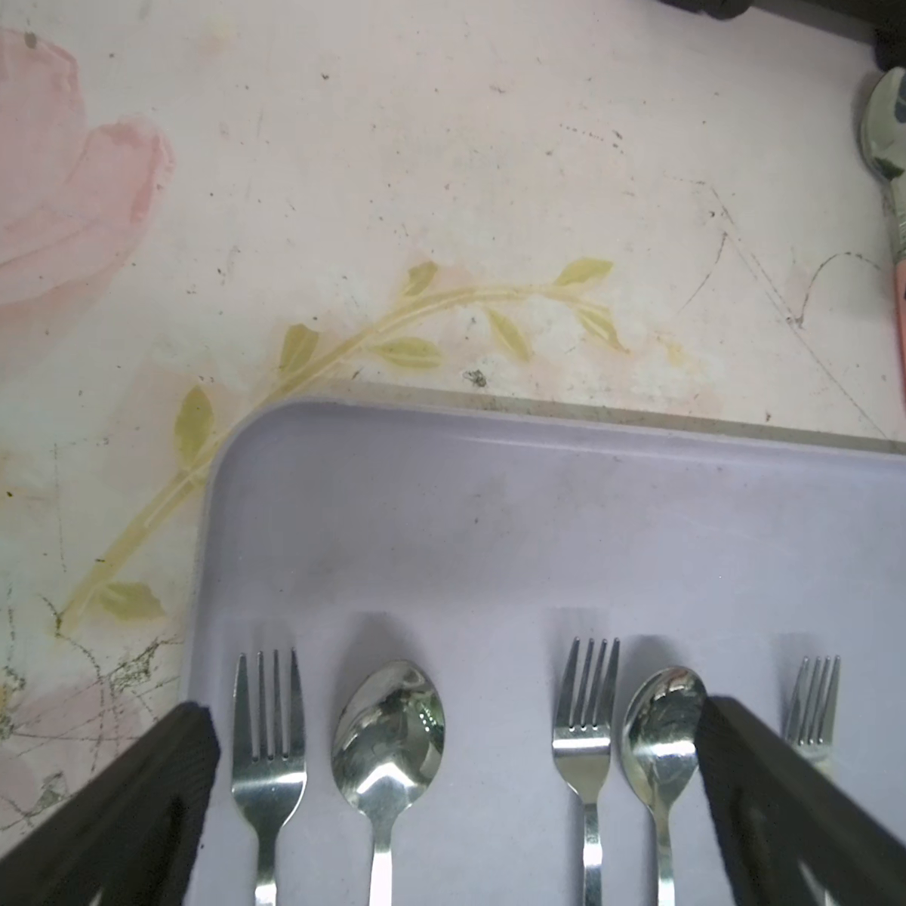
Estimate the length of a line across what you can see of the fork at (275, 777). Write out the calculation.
Actual size ≈ 2.4 cm
Edges: (232, 777), (306, 777)
Apparent size = 306 - 232 = 74 px
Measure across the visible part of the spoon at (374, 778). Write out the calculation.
Actual size ≈ 3.3 cm
Edges: (331, 765), (422, 794)
Apparent size = √((422 - 331)² + (794 - 765)²) = 96 px
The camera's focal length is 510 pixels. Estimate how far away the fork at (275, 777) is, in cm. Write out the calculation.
Depth = focal length · actual size / apparent size = 510 · 2.4 / 74 = 16.5 cm
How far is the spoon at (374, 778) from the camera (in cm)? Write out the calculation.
Depth = focal length · actual size / apparent size = 510 · 3.3 / 96 = 17.5 cm
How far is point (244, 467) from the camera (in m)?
0.19
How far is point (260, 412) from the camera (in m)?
0.18
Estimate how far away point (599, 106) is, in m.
0.25
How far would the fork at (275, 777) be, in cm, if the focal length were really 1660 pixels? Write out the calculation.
Depth = focal length · actual size / apparent size = 1660 · 2.4 / 74 = 53.8 cm
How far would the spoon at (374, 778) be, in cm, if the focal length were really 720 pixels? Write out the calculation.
Depth = focal length · actual size / apparent size = 720 · 3.3 / 96 = 24.8 cm
